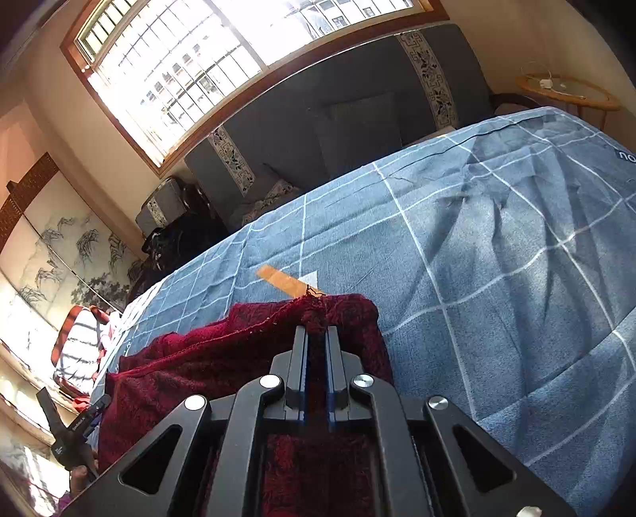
<question>How far is the spot at pixel (x=324, y=238) located from the spot at pixel (x=315, y=251)? Report lengths in cm. Just the number.</question>
<answer>2</answer>
<question>Work out how far the spot at pixel (x=247, y=195) is from the spot at pixel (x=489, y=325). Report lengths in cm. Just the number.</question>
<answer>125</answer>
<question>How far into the scene is the spot at pixel (x=315, y=251), counting from the camera? Report lengths in cm. Just the number.</question>
<answer>28</answer>
